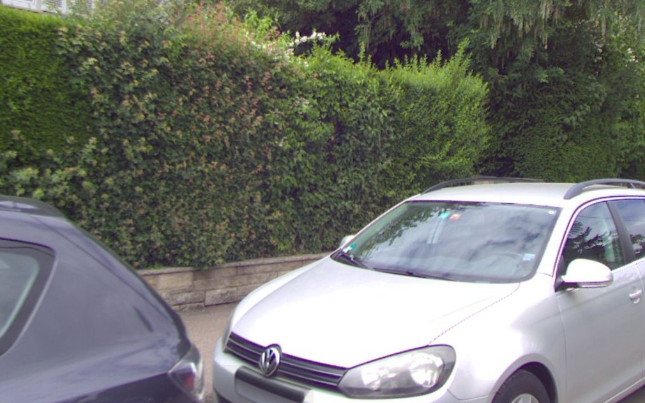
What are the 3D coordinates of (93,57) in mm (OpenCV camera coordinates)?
(-1832, -1110, 4951)

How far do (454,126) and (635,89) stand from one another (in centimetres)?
559

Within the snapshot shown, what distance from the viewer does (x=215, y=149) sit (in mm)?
6205

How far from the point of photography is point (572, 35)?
33.7 ft

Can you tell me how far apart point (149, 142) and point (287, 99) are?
1576 mm

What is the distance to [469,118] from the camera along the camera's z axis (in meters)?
8.61

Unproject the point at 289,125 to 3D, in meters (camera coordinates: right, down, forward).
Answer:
(-0.37, -0.81, 6.94)

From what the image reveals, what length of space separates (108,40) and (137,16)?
0.38 meters

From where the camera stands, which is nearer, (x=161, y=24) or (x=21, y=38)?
(x=21, y=38)

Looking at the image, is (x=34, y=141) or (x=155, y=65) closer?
(x=34, y=141)

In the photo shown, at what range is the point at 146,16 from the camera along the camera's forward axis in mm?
5542

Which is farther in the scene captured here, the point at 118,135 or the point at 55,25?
the point at 118,135

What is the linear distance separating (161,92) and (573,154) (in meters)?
7.56

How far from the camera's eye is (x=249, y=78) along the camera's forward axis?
6.43 meters

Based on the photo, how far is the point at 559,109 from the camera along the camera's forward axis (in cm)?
1041

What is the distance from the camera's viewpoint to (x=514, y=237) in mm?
5590

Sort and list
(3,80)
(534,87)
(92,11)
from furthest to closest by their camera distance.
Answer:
(534,87) → (92,11) → (3,80)

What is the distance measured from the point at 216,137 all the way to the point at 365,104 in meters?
2.14

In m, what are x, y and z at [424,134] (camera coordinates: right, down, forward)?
(1.30, -0.84, 8.24)

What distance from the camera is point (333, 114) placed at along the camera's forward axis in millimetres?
7205

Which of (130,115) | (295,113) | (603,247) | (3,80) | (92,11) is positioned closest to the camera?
(603,247)

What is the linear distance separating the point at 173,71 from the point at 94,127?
35.4 inches

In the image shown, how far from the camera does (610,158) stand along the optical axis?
37.7ft
